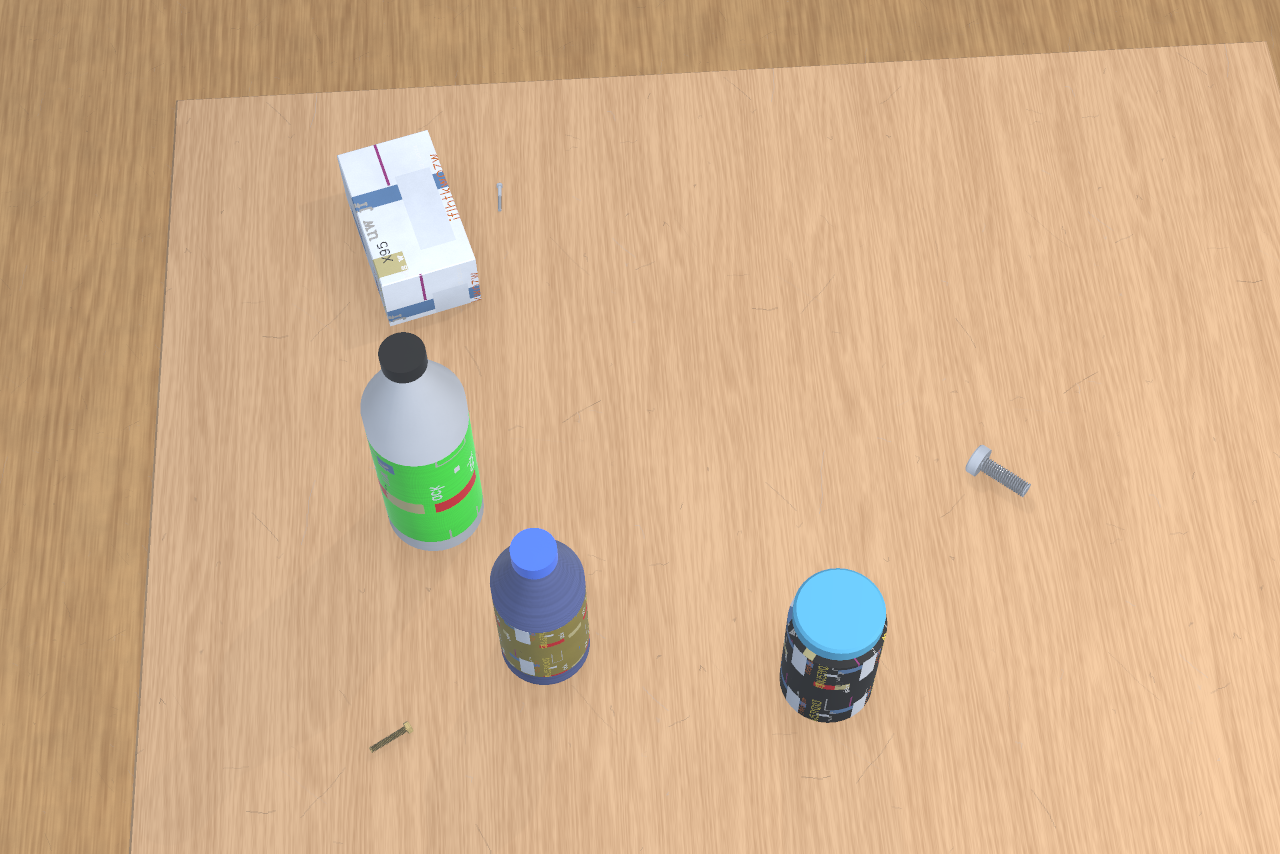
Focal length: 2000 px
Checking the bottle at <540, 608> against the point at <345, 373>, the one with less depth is the bottle at <540, 608>.
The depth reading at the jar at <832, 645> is 1.26 m.
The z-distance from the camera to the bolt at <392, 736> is 1.36 m.
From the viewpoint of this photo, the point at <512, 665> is 1.37 m away.
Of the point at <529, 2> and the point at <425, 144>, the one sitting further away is the point at <529, 2>.
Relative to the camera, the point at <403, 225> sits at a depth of 1.50 m.
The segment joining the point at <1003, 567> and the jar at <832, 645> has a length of 0.21 m.
